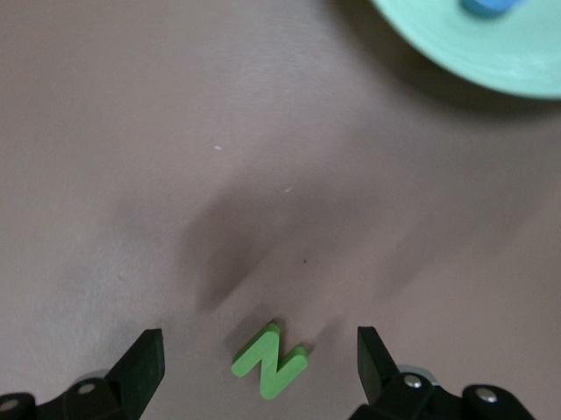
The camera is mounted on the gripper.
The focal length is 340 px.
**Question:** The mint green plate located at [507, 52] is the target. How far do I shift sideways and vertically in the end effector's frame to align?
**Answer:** It's 11.4 cm right and 13.3 cm up.

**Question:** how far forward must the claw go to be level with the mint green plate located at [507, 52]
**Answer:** Around 0.5 cm forward.

